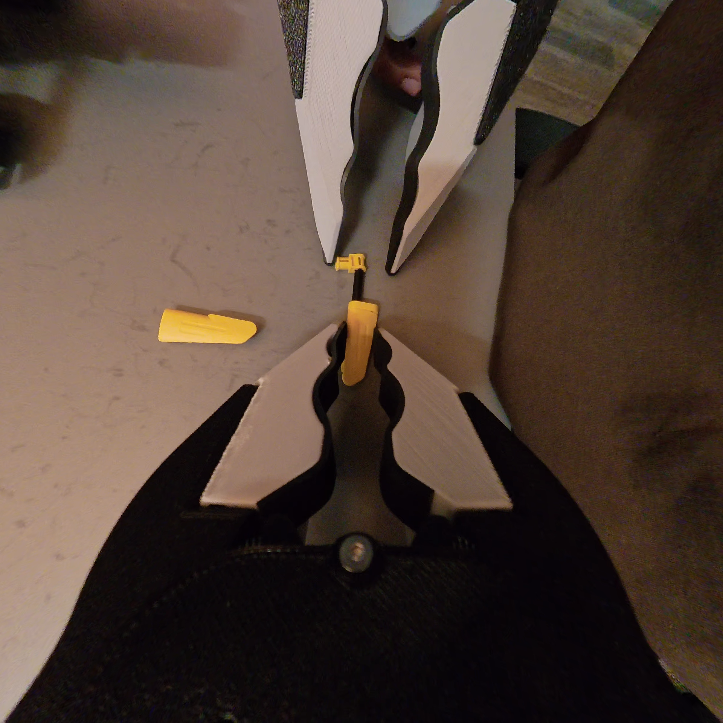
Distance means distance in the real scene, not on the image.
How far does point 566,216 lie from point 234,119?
0.188 metres

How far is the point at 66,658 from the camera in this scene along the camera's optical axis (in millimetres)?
43

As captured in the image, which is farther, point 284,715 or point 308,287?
point 308,287

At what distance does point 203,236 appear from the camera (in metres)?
0.148

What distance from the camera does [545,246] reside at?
16.7 centimetres

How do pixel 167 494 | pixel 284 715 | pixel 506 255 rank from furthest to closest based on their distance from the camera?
pixel 506 255 → pixel 167 494 → pixel 284 715

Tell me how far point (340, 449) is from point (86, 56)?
236 mm

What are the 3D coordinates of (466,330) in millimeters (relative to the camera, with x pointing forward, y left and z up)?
(169, -58, 17)

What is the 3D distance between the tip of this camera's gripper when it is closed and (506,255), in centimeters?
10.7

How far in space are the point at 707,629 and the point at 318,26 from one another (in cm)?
23.8

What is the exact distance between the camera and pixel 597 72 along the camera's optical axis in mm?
1527

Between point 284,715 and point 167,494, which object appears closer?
point 284,715

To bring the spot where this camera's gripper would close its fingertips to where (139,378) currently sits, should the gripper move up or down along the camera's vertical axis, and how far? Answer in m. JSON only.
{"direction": "down", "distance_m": 0.022}

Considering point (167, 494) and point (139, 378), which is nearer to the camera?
point (167, 494)

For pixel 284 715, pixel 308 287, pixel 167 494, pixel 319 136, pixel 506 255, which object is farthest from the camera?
pixel 506 255

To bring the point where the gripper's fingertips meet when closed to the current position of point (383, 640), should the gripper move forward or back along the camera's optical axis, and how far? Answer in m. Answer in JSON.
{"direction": "back", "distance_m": 0.110}

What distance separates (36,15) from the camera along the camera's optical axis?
154 millimetres

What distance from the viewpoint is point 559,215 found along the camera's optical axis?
16.7 cm

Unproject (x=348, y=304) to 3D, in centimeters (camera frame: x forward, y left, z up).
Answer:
(14.9, 0.6, 2.8)

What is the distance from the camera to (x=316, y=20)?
0.333 feet

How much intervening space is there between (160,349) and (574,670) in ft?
0.509

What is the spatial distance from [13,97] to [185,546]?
8.75 inches

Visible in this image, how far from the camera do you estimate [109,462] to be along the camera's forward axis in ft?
0.391

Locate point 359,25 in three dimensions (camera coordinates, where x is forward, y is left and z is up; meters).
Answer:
(0.103, 0.001, 0.114)

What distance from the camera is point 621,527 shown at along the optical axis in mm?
117

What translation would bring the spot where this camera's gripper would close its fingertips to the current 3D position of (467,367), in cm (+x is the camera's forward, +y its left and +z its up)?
(1.1, -5.8, -1.8)

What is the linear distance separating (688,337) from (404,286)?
0.118m
